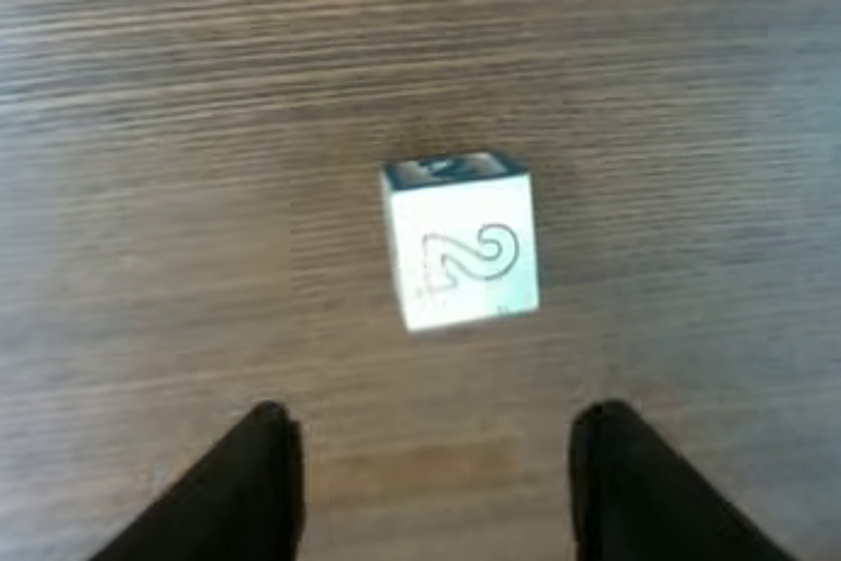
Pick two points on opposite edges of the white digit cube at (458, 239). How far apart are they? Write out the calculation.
Physical span ≈ 3.0 cm
Opposite edges: (391, 248), (534, 230)
Span in pixels = sqrt((534 - 391)^2 + (248 - 230)^2) = 144 px
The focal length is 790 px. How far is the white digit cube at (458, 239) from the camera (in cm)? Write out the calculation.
Distance = focal length * physical span / span in pixels = 790 * 3.0 / 144 = 16.5 cm
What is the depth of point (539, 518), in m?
0.215
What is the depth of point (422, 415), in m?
0.204
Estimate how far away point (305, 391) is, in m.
0.197
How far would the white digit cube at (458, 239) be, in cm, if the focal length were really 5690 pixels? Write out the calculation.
Distance = focal length * physical span / span in pixels = 5690 * 3.0 / 144 = 118.5 cm
